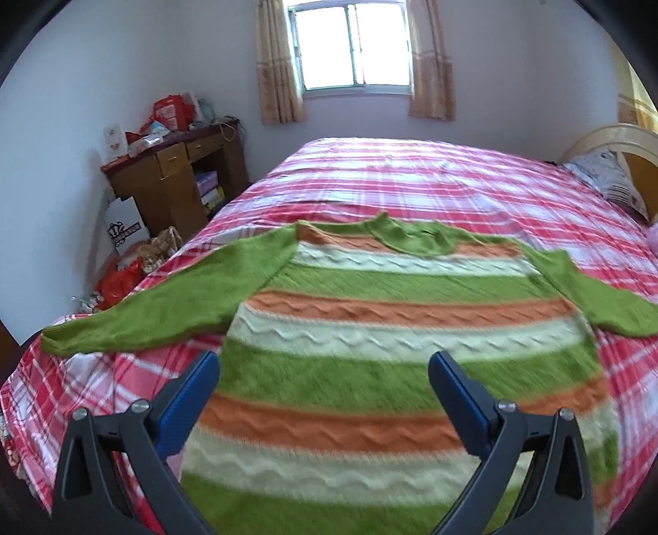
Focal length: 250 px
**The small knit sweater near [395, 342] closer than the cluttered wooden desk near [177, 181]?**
Yes

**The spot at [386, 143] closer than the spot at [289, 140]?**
Yes

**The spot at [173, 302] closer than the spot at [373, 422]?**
No

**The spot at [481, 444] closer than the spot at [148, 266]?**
Yes

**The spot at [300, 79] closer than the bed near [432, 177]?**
No

